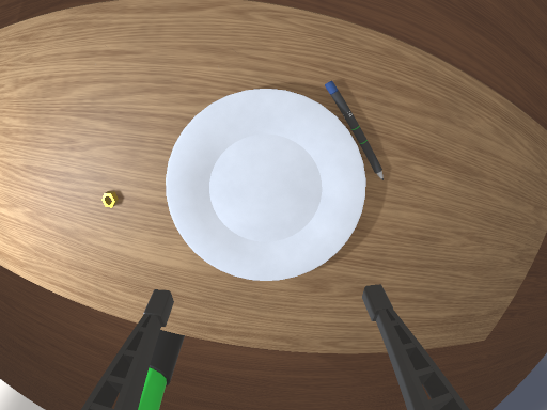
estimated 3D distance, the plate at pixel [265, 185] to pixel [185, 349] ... 134.7 cm
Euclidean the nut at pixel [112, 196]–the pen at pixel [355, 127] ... 31.2 cm
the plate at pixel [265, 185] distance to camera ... 30.1 cm
